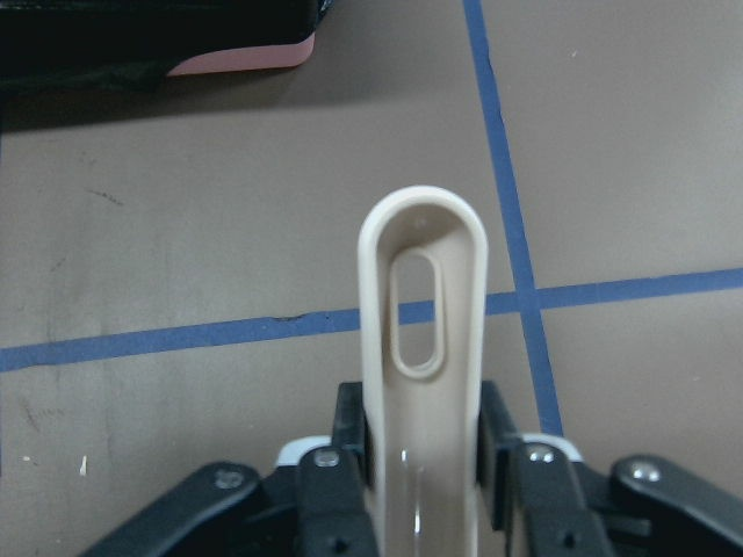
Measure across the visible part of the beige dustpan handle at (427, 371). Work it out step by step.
Actual size ≈ 3.1 cm
Edges: (363, 371), (480, 371)
Size in pixels = 480 - 363 = 117 px
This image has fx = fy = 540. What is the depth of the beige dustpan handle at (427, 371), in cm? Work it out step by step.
Depth = focal length * actual size / size in pixels = 540 * 3.1 / 117 = 14.3 cm
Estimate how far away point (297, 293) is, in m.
0.246
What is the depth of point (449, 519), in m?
0.152
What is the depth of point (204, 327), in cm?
23.9
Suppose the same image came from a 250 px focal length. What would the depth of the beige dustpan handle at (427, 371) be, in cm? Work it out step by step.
Depth = focal length * actual size / size in pixels = 250 * 3.1 / 117 = 6.6 cm
